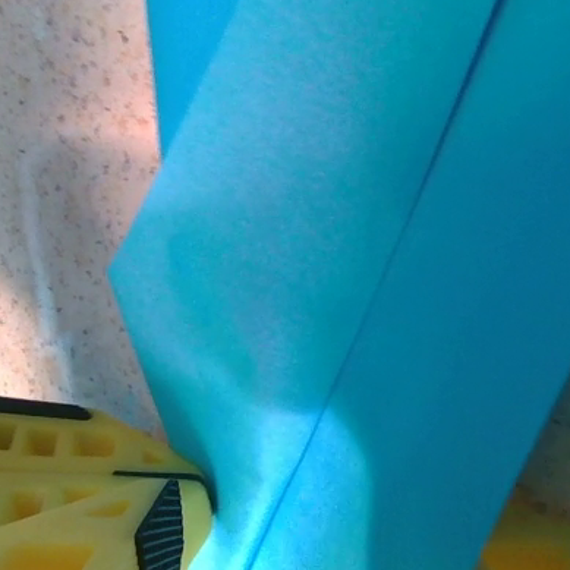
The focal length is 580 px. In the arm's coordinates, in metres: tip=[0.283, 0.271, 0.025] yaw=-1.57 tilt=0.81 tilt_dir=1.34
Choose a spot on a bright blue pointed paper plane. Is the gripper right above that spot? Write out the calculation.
Bright blue pointed paper plane: at (424, 128)
Where the gripper would land: (329, 475)
Gap right in the picture ~ 0.016 m
Gap up in the picture ~ 0.059 m
Picture right, in the arm's axes = (cos(yaw), sin(yaw)) = (cos(-1.57), sin(-1.57)) = (0.001, -1.000)
Picture up, in the arm's axes = (-sin(yaw), cos(yaw)) = (1.000, 0.001)
Move = gap right * picture right + gap up * picture up = 0.016 * (0.001, -1.000) + 0.059 * (1.000, 0.001) = (0.059, -0.016) m
Target = tip + move = (0.283, 0.271) + (0.059, -0.016) = (0.342, 0.255) m
Length of the move = sqrt(0.059**2 + (-0.016)**2) = 0.061 m
Lined up (within 0.02 m)? 0.061 >= 0.02, so no
